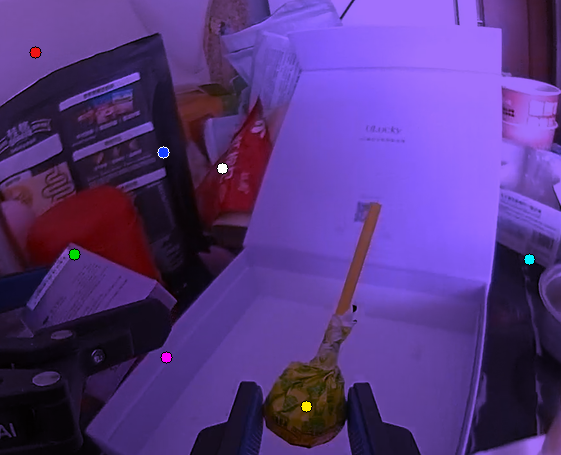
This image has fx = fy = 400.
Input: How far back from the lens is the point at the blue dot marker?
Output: 0.383 m
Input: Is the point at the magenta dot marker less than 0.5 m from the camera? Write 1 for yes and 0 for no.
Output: 1
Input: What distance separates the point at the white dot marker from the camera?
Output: 0.440 m
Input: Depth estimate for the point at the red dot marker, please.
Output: 0.415 m
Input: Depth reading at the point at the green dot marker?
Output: 0.185 m
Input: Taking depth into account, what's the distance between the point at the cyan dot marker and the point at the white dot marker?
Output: 0.360 m
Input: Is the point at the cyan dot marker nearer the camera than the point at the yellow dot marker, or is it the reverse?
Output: the point at the yellow dot marker
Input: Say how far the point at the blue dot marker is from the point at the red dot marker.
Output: 0.266 m
